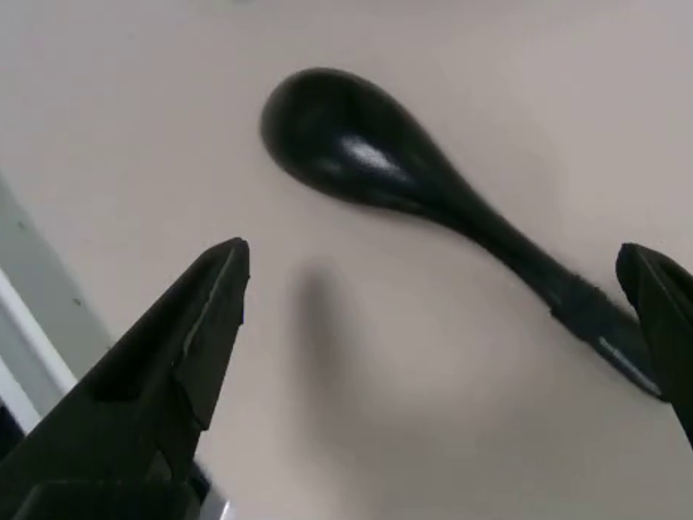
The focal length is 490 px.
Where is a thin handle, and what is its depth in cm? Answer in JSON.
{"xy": [524, 268], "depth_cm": 16.4}
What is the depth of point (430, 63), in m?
0.176
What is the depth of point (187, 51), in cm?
16.5
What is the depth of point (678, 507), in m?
0.167
